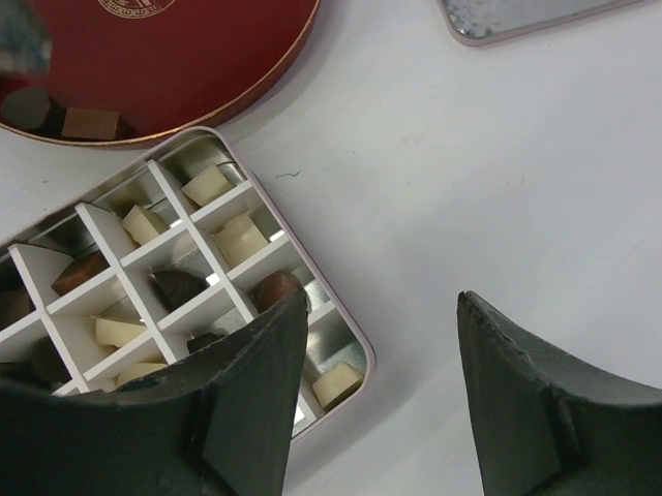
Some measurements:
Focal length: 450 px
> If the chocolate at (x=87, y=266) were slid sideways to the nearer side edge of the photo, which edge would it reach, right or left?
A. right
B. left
B
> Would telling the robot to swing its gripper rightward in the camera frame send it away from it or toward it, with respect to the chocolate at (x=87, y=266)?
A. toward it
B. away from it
B
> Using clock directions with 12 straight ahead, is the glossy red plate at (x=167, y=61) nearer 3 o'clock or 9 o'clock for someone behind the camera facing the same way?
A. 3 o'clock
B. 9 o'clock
B
